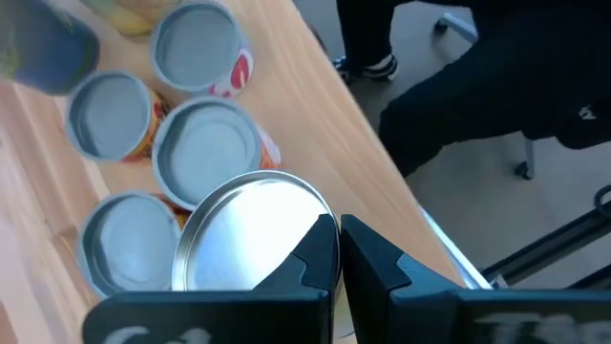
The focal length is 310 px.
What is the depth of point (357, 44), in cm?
87.2
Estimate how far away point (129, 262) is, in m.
0.181
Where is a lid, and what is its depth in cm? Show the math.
Pixel: (109, 108)
Edge pixels: (107, 72), (107, 160)
Size in the image = 160 - 72 = 88 px
Physical size ~ 6.1 cm
Depth = focal length * physical size / size in the image = 310 * 6.1 / 88 = 21.5 cm
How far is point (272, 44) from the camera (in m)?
0.230
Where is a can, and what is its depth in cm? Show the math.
Pixel: (202, 60)
Edge pixels: (150, 49), (248, 49)
Size in the image = 248 - 150 = 98 px
Physical size ~ 6.6 cm
Depth = focal length * physical size / size in the image = 310 * 6.6 / 98 = 20.9 cm
